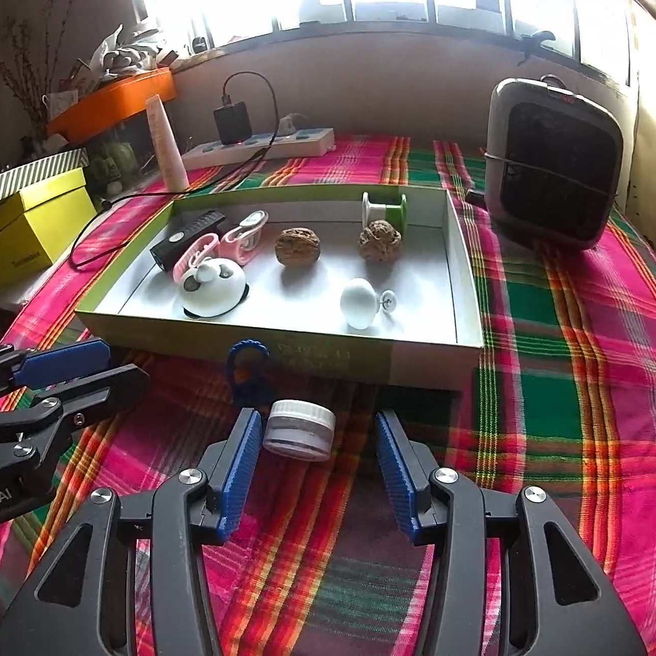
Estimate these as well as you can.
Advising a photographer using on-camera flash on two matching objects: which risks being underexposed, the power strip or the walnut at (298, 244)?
The power strip.

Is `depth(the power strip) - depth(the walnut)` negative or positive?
Positive.

